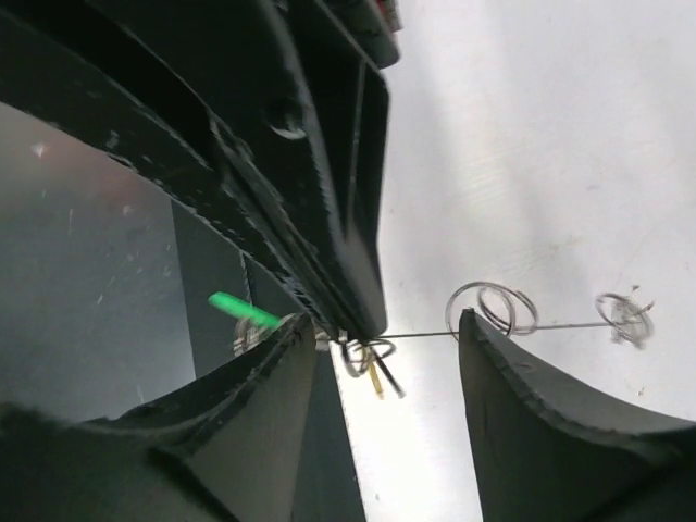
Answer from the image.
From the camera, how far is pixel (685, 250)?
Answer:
30.1 centimeters
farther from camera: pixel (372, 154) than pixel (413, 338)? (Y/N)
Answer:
N
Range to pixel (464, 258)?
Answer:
35.3 centimeters
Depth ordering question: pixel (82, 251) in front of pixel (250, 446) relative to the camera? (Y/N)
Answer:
N
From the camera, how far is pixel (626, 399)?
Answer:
30.1 centimeters
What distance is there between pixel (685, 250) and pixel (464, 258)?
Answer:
15.1 centimeters
